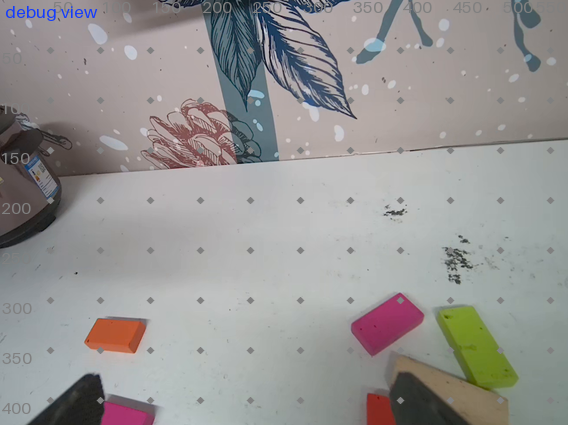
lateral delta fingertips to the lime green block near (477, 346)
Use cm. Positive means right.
18.8
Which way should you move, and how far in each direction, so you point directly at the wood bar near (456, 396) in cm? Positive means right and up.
(15.6, -12.2)
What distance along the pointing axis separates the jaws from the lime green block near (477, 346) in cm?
11.3
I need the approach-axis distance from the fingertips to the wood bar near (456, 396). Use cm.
8.2
